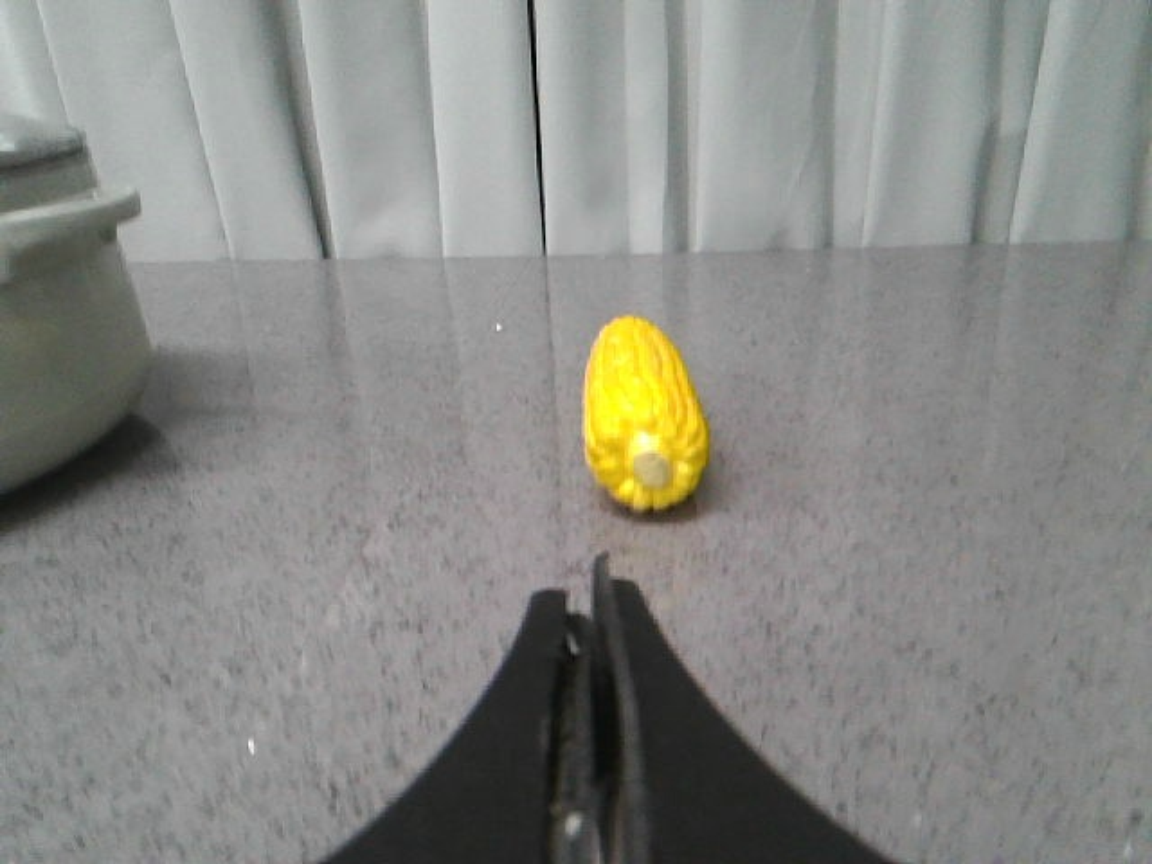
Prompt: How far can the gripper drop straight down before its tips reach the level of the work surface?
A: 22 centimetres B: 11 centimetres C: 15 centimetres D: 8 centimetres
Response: B

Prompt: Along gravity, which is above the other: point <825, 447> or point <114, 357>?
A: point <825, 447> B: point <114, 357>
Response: B

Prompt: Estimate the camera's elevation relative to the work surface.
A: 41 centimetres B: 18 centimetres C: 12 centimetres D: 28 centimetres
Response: B

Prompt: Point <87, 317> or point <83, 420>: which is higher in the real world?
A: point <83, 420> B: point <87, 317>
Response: B

